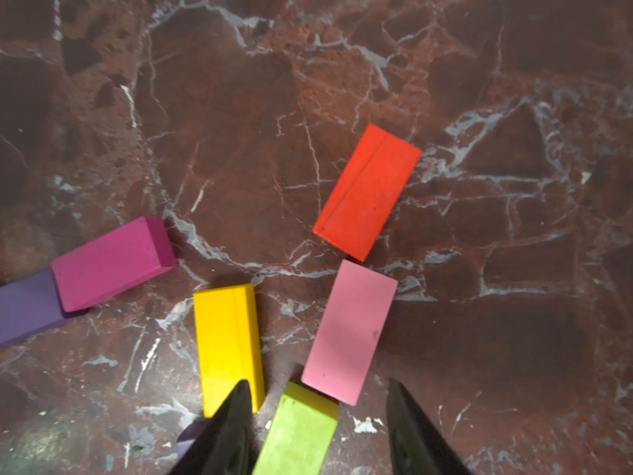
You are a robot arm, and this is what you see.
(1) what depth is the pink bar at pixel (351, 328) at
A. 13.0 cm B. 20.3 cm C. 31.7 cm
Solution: A
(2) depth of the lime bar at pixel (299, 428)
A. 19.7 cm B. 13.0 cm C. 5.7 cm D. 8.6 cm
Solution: B
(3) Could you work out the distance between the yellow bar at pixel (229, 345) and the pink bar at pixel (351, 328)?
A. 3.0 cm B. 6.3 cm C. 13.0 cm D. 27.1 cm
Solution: B
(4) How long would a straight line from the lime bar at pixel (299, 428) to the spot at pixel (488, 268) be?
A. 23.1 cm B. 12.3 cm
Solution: B
